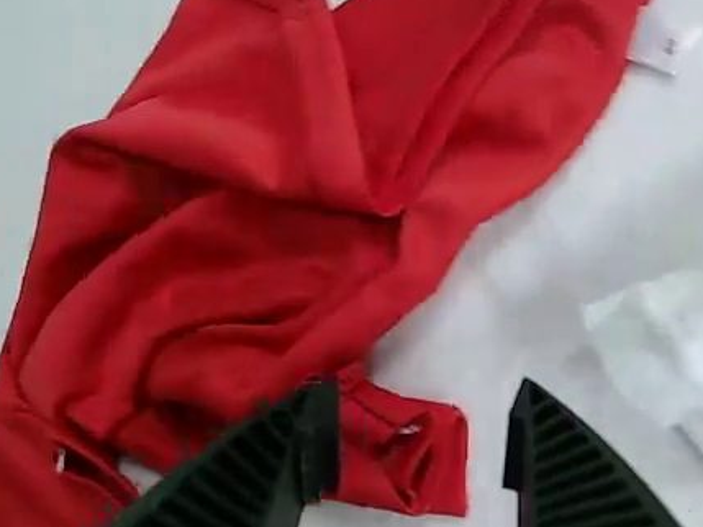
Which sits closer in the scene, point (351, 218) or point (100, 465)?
point (351, 218)

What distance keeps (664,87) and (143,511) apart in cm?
17.1

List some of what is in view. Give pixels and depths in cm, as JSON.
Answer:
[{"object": "red shirt", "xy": [259, 220], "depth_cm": 24.1}]

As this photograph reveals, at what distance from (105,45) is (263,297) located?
0.457ft

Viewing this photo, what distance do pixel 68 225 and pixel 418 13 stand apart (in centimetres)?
13.9

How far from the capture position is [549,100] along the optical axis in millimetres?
208

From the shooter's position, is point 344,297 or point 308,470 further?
point 344,297

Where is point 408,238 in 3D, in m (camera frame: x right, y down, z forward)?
(0.016, -0.007, 0.206)

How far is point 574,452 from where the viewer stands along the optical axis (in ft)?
0.353

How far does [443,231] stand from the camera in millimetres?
205

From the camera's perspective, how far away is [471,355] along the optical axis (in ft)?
0.699

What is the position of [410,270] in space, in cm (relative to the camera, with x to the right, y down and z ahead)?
(1.6, 0.2, 20.4)

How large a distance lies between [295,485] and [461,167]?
4.87 inches

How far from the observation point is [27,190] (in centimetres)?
32.0

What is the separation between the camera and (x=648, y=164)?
0.650 ft

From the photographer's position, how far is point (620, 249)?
0.648 ft

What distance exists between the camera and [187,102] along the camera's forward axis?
0.247m

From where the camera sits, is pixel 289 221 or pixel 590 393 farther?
pixel 289 221
